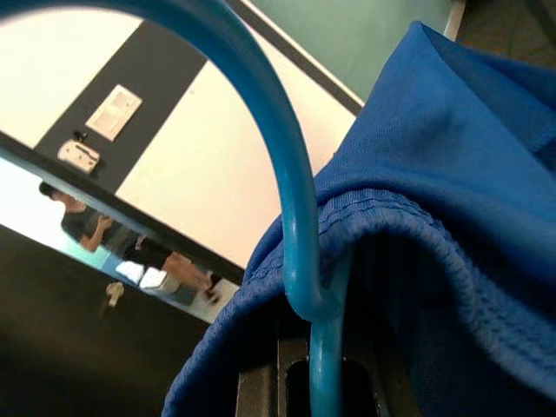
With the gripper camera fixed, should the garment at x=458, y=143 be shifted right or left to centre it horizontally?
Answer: left
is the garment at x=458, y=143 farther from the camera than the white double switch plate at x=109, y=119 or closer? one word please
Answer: closer
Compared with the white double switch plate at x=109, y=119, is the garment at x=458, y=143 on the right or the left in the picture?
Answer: right
